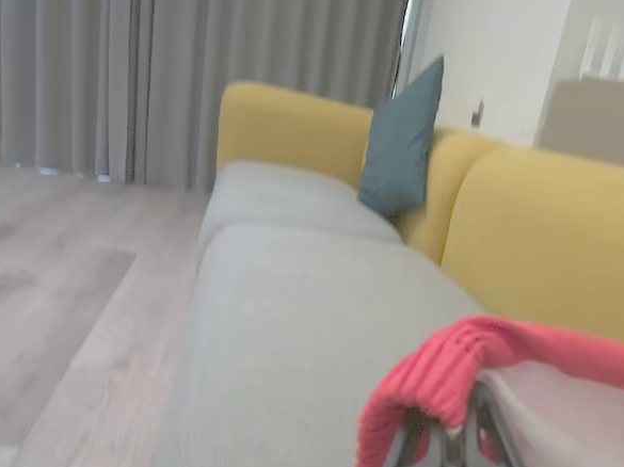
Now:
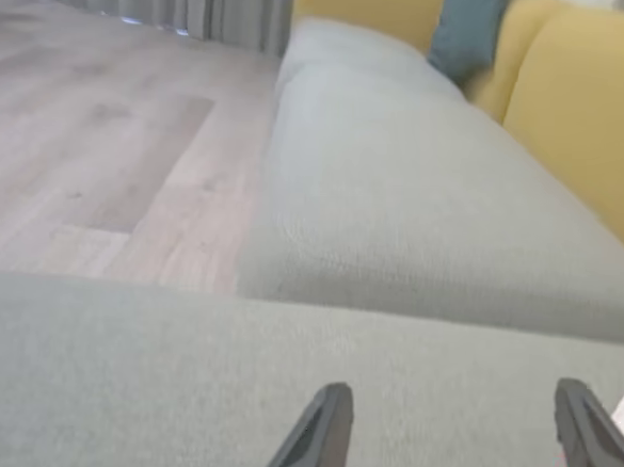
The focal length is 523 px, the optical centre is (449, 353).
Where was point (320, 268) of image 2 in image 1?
out of view
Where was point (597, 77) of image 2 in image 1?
[538, 224]
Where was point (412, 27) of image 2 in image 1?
[340, 163]
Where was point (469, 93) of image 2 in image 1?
[404, 231]
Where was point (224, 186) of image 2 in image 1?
[141, 359]
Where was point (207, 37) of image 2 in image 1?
[130, 181]
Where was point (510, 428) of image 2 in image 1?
out of view
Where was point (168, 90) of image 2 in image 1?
[83, 246]
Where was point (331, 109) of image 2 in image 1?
[252, 293]
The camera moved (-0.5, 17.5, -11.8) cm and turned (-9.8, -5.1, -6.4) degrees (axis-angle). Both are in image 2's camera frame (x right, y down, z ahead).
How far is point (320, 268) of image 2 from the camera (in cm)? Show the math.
Same point in image 1: out of view, so can't triangulate
Depth by eye ≈ 54.4 cm
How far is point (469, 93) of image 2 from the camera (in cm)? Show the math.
Same point in image 1: (404, 231)
Lens distortion: small
Corrected for the turn = (404, 231) rotated by (9.8, 5.1, 6.4) degrees = (469, 130)
Shift in y = 130 − 93 = 37 px
Pixels from centre = 130 − 353 = -223 px
Depth = (focal length × move down − pixels from centre × move ahead) / shift = (523 × 17.5 − (-223) × (-11.8)) / 37 = (9152.5 − 2631.4) / 37 = 6521.1 / 37 = 176.2 cm
